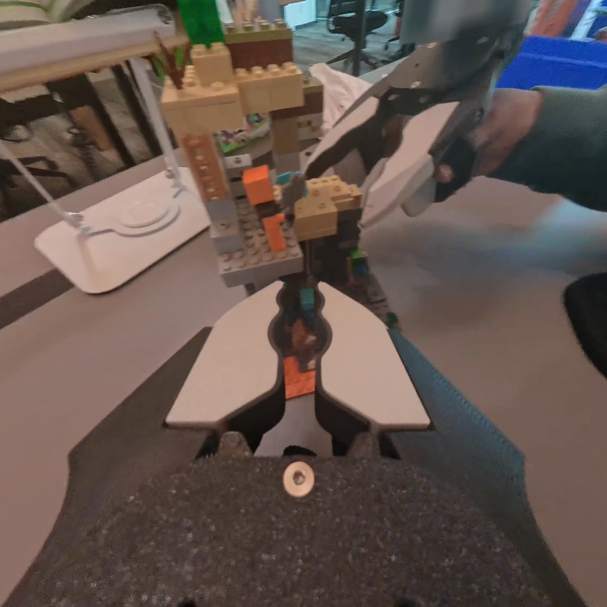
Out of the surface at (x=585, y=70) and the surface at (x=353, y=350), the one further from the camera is the surface at (x=585, y=70).
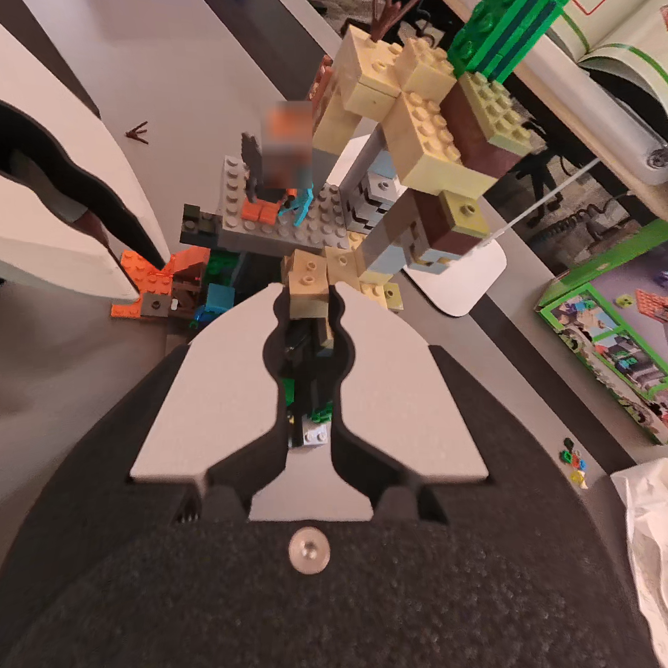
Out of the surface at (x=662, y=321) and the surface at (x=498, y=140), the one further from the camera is the surface at (x=662, y=321).
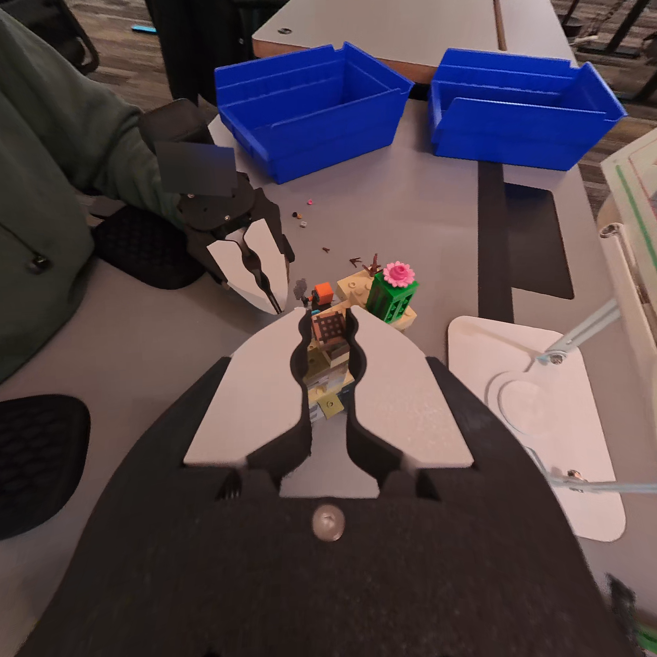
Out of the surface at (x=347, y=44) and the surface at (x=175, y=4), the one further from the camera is the surface at (x=175, y=4).
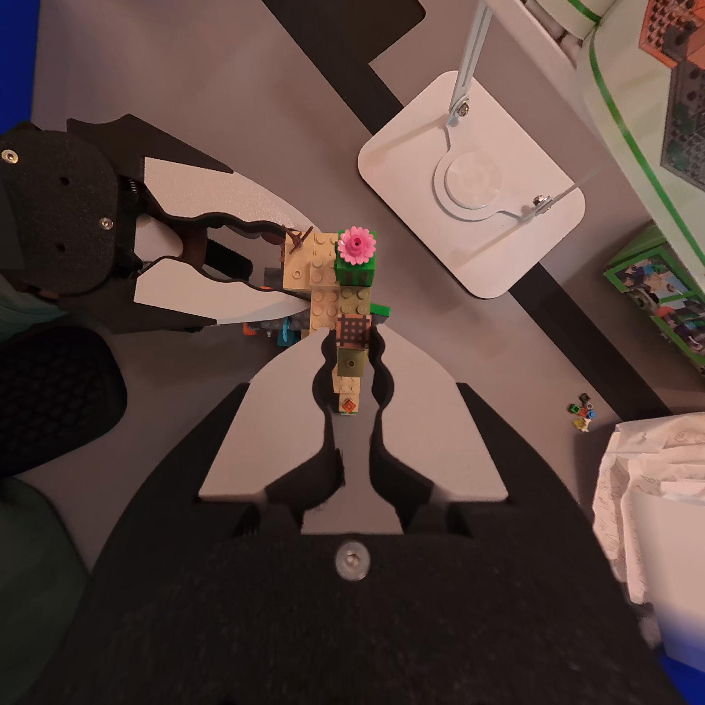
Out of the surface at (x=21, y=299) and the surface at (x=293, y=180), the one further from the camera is the surface at (x=293, y=180).
